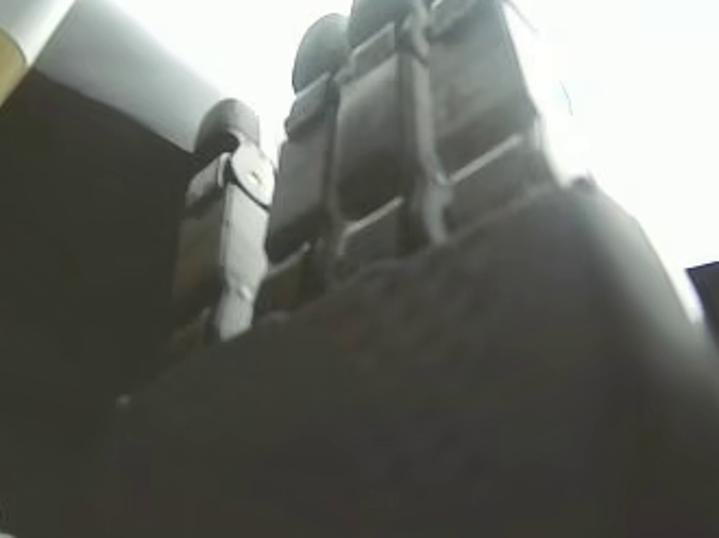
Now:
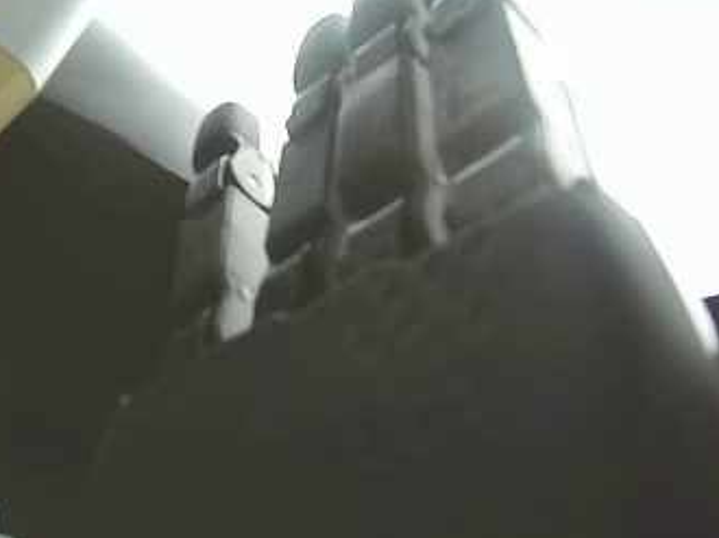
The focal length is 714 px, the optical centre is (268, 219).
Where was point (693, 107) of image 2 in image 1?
out of view
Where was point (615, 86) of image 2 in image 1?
[641, 39]
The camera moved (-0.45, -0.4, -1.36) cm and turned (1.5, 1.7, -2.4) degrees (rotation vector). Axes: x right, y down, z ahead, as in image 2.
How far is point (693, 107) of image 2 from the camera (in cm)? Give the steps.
Same point in image 1: out of view, so can't triangulate
Estimated depth ≈ 50.7 cm
